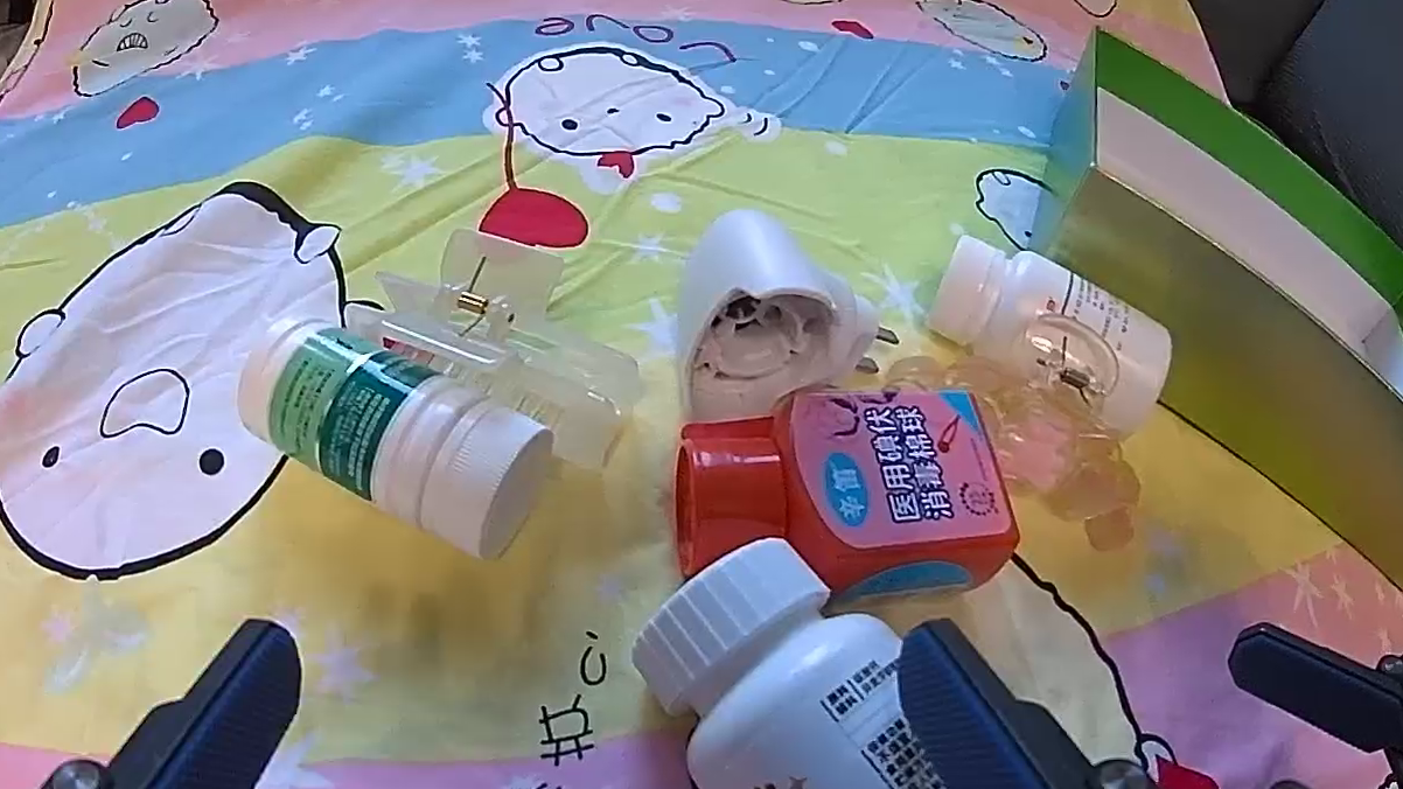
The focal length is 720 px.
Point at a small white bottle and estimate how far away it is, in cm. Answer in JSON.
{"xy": [452, 462], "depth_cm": 16.1}
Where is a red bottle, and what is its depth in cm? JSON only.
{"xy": [886, 488], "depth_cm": 15.8}
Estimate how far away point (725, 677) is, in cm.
13.1
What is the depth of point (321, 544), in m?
0.183
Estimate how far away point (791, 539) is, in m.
0.157
